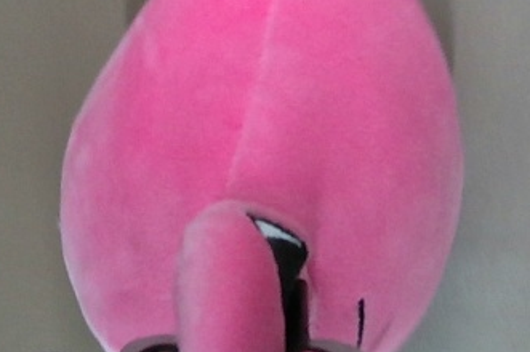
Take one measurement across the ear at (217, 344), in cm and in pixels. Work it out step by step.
Actual size ≈ 2.0 cm
Edges: (178, 344), (284, 344)
Size in the image = 284 - 178 = 106 px
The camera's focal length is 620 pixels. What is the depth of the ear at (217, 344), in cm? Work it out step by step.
Distance from the camera = focal length * actual size / size in the image = 620 * 2.0 / 106 = 11.7 cm
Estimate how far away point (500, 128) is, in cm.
26.6
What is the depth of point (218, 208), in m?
0.131
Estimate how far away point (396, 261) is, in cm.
18.0
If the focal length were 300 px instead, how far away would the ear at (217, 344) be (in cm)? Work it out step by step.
Distance from the camera = focal length * actual size / size in the image = 300 * 2.0 / 106 = 5.7 cm
